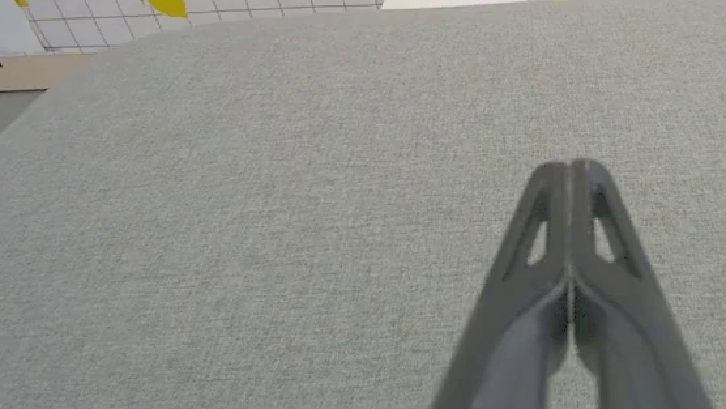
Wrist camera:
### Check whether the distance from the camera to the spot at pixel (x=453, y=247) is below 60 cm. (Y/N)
Y

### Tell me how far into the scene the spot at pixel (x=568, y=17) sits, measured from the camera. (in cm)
40.2 cm

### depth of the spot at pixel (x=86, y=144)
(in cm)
40.7 cm

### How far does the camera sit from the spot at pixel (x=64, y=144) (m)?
0.415 m

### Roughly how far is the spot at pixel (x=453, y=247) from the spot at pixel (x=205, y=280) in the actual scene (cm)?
10.3 cm

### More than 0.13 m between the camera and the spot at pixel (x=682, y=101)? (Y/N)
Y

